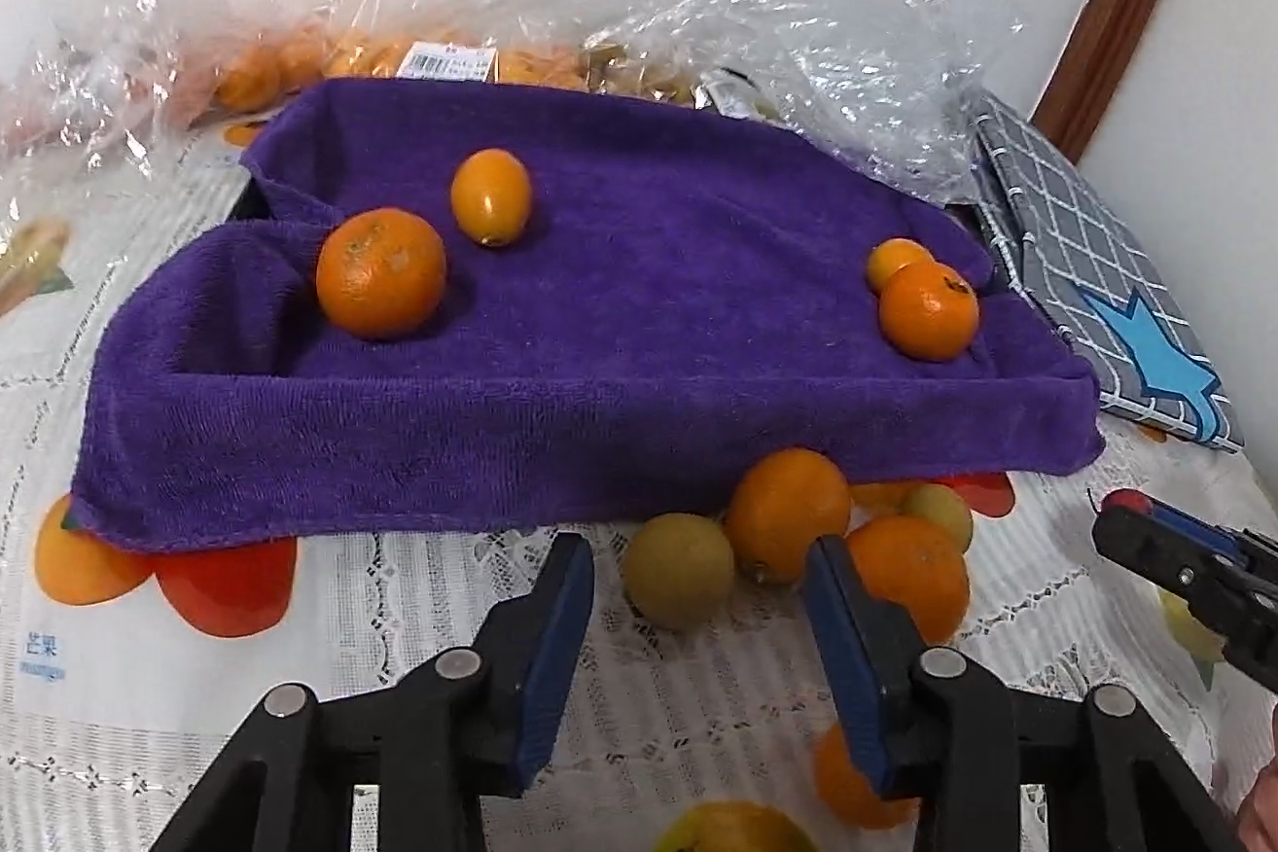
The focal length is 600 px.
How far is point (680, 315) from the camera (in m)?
0.216
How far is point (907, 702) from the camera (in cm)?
7.0
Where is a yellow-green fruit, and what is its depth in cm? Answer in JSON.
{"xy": [678, 562], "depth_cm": 12.8}
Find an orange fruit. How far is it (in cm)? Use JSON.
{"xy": [380, 277], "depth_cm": 14.8}
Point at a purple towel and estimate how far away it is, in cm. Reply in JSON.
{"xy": [678, 321], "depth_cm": 21.4}
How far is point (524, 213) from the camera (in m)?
0.206
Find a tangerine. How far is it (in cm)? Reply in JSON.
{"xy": [910, 562], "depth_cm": 13.7}
